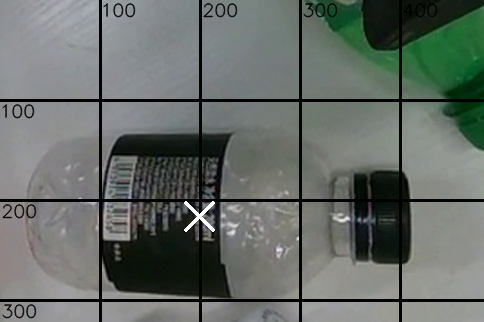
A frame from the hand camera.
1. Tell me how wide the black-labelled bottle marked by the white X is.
Around 5.5 cm
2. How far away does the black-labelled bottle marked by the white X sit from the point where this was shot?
Around 23.3 cm
